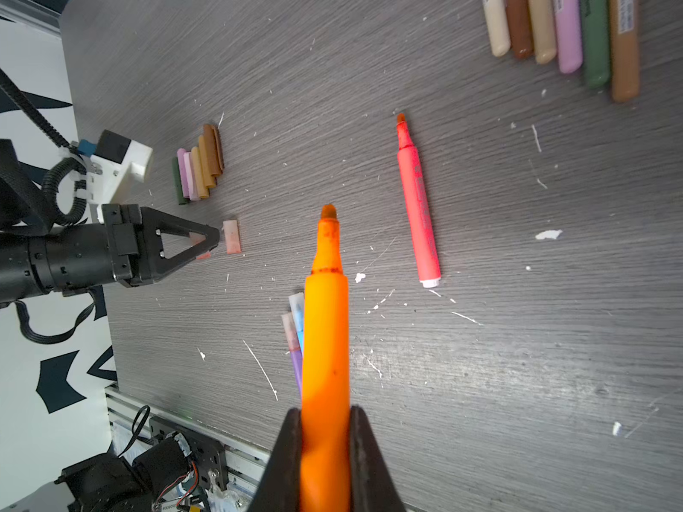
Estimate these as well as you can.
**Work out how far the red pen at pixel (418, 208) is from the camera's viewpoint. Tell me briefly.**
It's roughly 21.4 cm from the lens.

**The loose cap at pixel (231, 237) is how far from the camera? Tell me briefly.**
I'd estimate 33.7 cm.

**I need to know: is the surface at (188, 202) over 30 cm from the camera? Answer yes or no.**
yes

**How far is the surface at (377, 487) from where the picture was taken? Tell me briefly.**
About 6.4 cm.

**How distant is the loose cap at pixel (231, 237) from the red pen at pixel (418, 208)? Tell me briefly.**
I'd say 22.5 cm.

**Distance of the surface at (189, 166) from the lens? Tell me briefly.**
Maybe 35.9 cm.

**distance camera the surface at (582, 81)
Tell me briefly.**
Maybe 17.3 cm.

